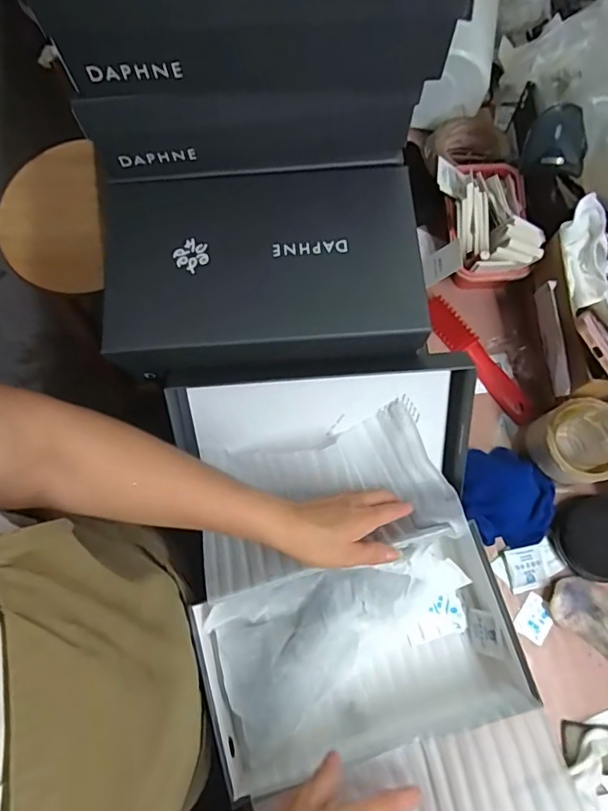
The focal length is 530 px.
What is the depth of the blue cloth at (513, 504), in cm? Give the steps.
Endpoints: (508, 449), (508, 547)
Actual span ≈ 11.3 cm
Apparent span = 547 − 449 = 98 px
Distance from the camera = focal length × actual span ÷ apparent span = 530 × 11.3 ÷ 98 = 61.1 cm
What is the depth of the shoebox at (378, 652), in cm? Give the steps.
Endpoints: (200, 667), (528, 667)
Actual span ≈ 33.3 cm
Apparent span = 528 − 200 = 328 px
Distance from the camera = focal length × actual span ÷ apparent span = 530 × 33.3 ÷ 328 = 53.8 cm
